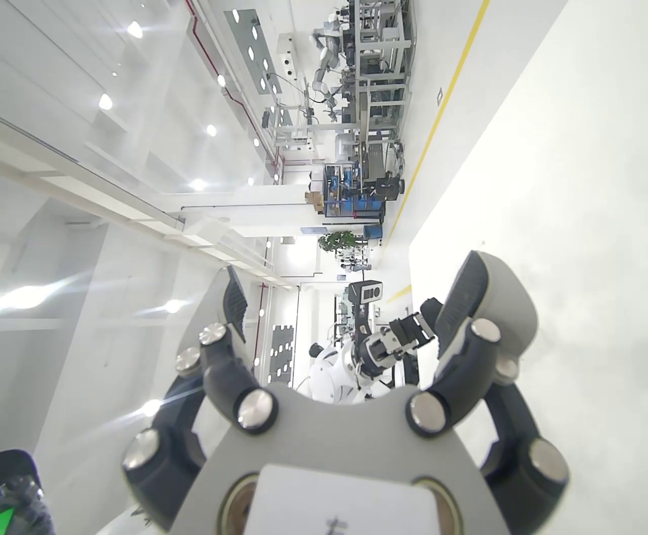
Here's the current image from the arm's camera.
The spot at (x=259, y=502) and the spot at (x=448, y=250): which one is nearer to the camera? -> The spot at (x=259, y=502).
Guess how far the spot at (x=321, y=326) is from the lens. -> About 7.14 meters.
How far back from the lens is the spot at (x=392, y=57)? -> About 3.28 meters.
Can you tell how far the spot at (x=398, y=89) is from the camera? -> About 3.51 meters.
Please report the distance between the lens and the spot at (x=538, y=168). -> About 0.28 meters.
How far away does the spot at (x=471, y=54) sit from the point where this was shot? -> About 1.69 meters.
I want to know how far the spot at (x=538, y=168) is from the spot at (x=471, y=54). -> About 2.09 meters.
